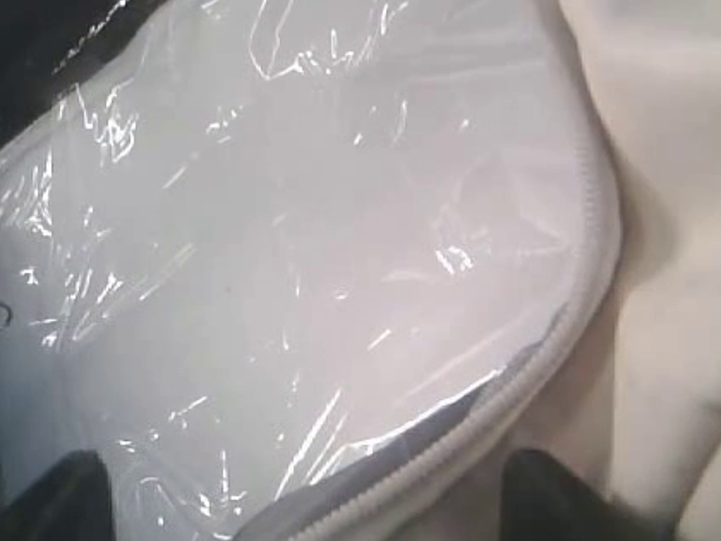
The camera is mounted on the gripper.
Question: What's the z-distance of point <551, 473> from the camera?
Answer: 4.2 inches

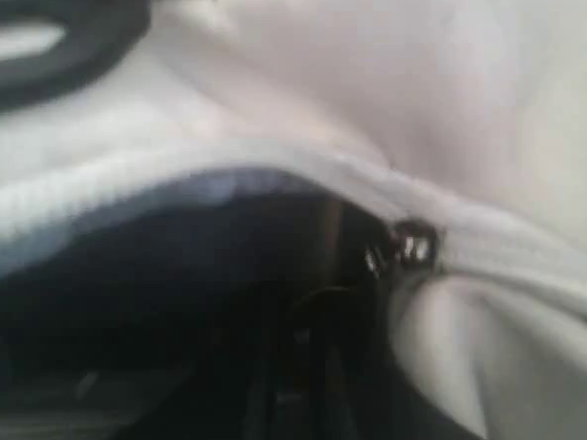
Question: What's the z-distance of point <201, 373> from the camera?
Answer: 3.2 inches

